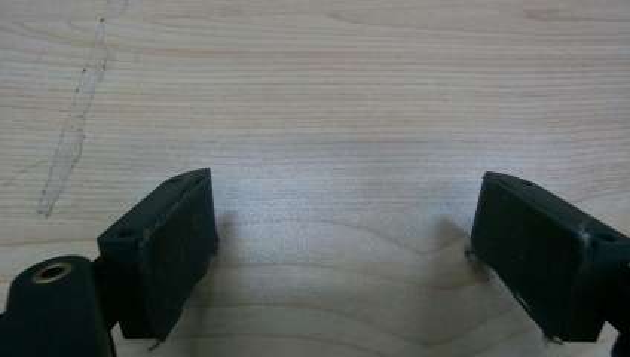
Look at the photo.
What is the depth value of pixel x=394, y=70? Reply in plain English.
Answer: It's 13.5 cm away.
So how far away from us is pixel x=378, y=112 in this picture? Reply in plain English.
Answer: Somewhere near 12.7 cm.
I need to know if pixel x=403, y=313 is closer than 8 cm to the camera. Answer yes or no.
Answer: No.
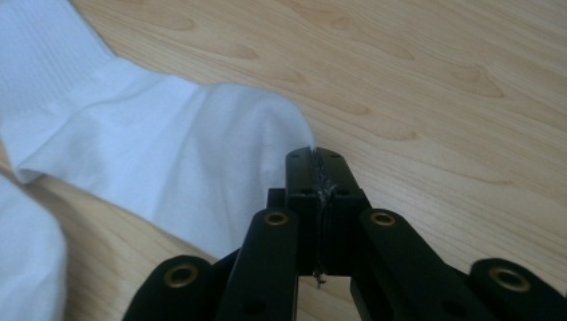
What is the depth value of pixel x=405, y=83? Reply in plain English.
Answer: It's 20.0 cm away.
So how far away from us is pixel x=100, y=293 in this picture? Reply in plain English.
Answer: Somewhere near 14.3 cm.
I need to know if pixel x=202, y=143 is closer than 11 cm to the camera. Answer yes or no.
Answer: No.
